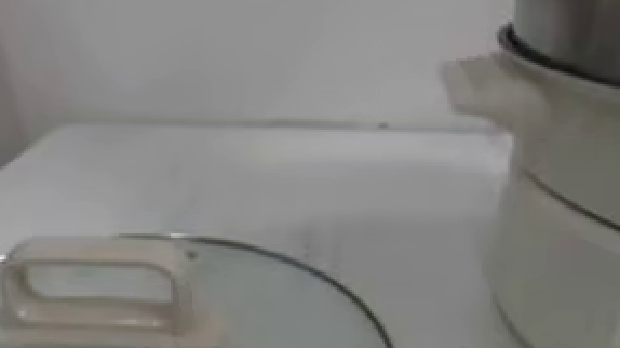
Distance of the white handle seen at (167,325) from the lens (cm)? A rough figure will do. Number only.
33

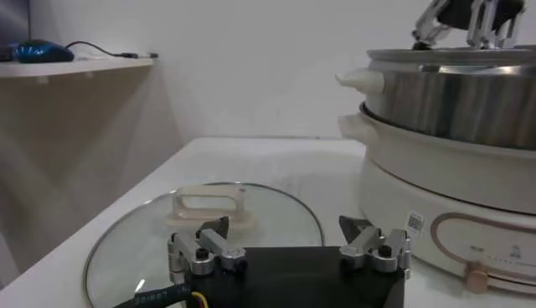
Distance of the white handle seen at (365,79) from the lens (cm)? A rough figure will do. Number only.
31

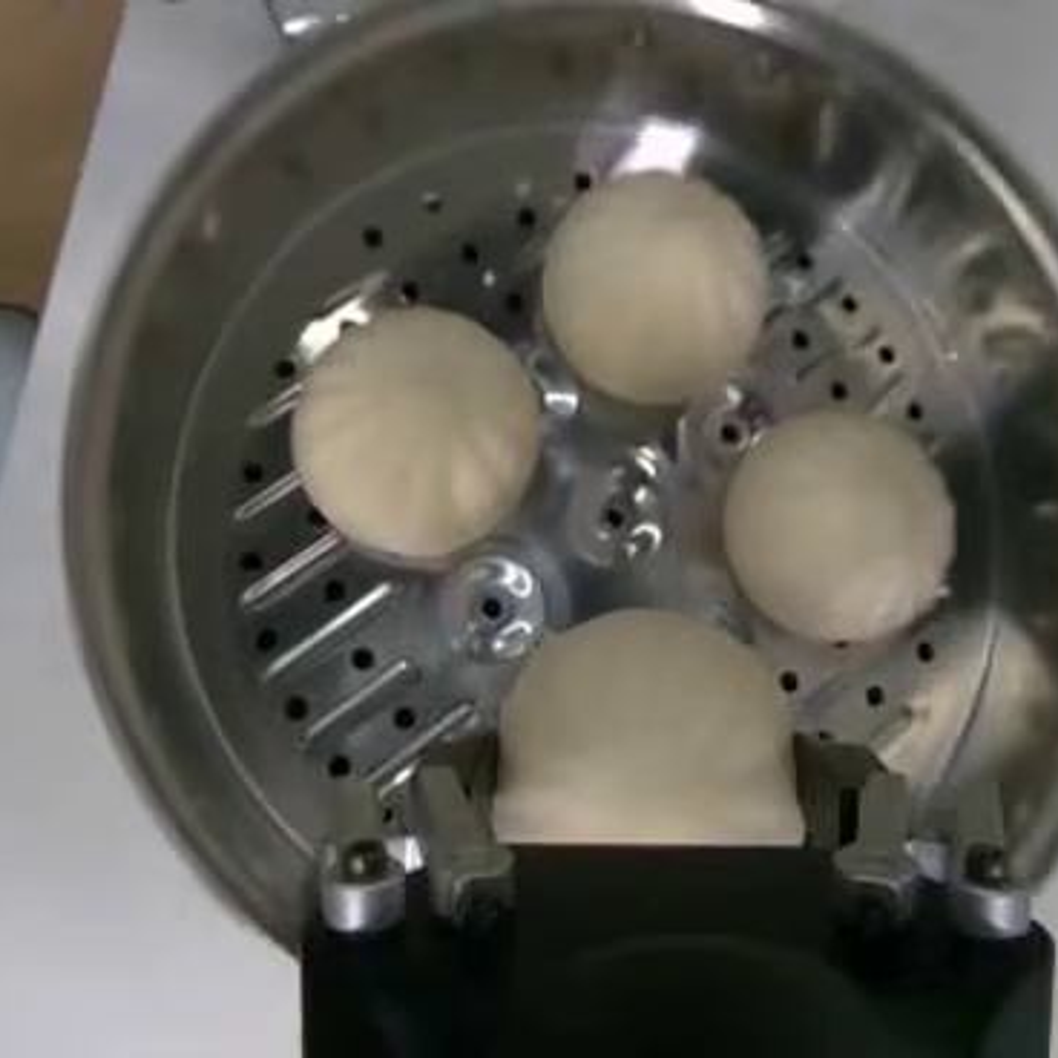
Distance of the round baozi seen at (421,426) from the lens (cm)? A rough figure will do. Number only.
26

